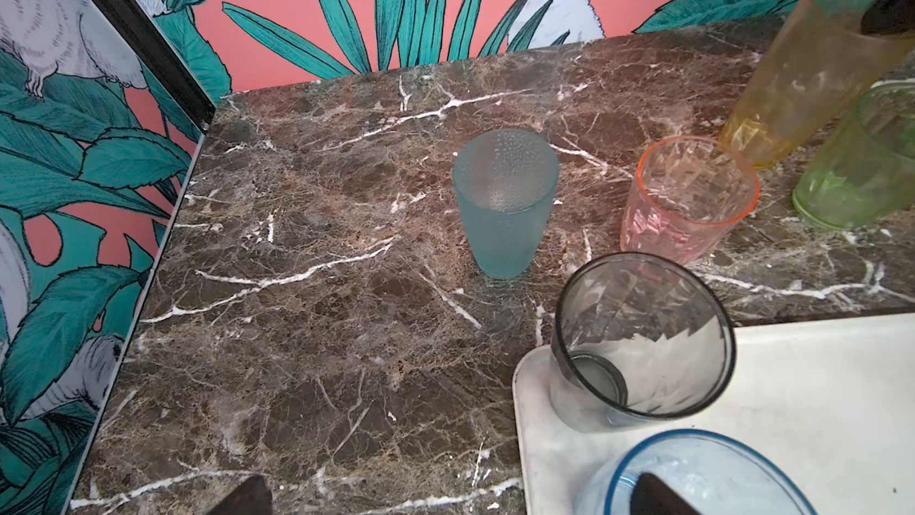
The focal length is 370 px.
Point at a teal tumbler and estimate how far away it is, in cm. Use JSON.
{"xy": [506, 167], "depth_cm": 28.0}
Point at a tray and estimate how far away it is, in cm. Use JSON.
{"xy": [852, 400], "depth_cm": 27.9}
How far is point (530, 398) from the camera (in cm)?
30.8
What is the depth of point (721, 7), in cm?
49.2
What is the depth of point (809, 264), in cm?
33.2
